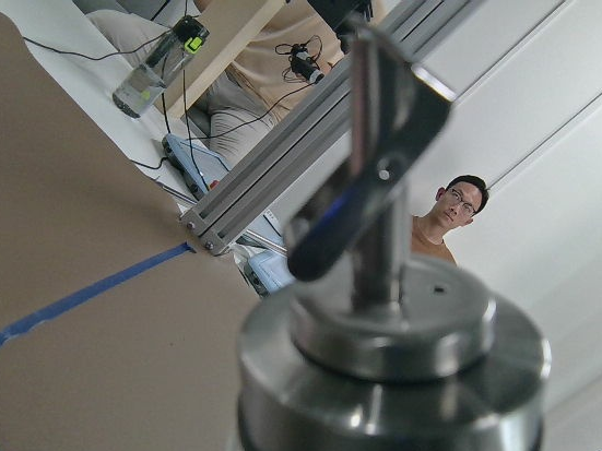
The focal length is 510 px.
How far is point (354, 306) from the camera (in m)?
0.161
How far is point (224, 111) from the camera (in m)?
1.561
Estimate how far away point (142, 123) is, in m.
1.070
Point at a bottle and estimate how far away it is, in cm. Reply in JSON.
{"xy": [148, 81], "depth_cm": 101.8}
